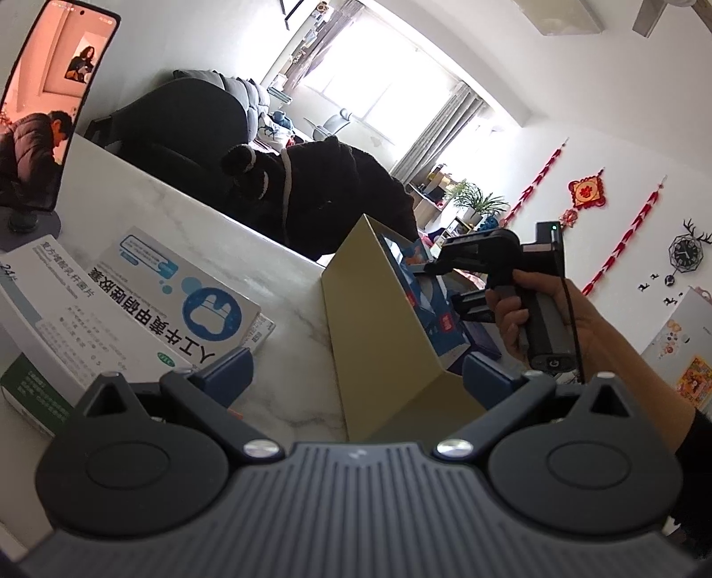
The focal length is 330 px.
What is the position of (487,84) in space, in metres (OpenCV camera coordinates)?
(1.576, -2.319, 3.310)

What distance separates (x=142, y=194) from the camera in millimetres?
356

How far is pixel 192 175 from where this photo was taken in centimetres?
98.8

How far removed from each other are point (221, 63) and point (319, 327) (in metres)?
1.804

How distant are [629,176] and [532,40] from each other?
1520 millimetres

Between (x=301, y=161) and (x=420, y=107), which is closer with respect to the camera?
(x=301, y=161)

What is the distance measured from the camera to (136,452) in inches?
1.99

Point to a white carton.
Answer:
(58,320)

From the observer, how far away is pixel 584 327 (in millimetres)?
263

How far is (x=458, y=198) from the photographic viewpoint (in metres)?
3.763

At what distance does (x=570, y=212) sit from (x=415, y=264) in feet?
9.735

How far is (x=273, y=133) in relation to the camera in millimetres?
2725

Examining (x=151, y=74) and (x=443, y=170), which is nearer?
(x=151, y=74)

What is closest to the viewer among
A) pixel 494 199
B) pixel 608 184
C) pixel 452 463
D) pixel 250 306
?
pixel 452 463

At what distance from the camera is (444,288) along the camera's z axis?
0.384 metres

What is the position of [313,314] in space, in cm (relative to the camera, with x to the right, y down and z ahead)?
(-5.5, 4.8, 40.4)

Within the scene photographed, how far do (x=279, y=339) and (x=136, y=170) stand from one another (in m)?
0.330

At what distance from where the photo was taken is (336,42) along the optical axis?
12.154 feet

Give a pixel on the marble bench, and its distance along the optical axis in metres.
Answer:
(285,285), 0.414 metres
